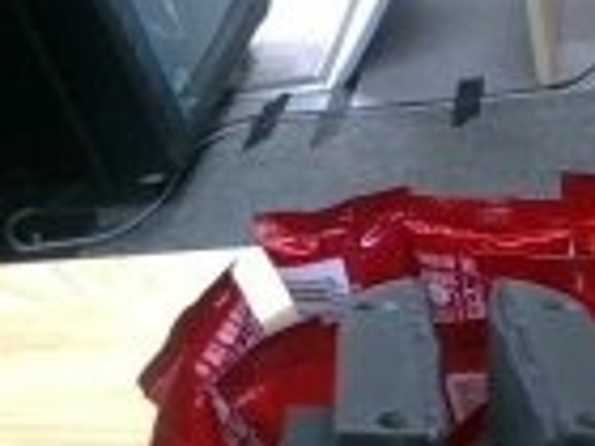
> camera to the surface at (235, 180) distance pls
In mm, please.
1690 mm
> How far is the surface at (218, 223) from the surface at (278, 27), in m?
0.689 m
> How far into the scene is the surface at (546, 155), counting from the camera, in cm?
147.4 cm
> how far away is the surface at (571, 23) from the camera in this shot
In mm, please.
1749 mm
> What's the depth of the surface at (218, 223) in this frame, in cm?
159.6 cm
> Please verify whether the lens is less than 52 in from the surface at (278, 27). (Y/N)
N
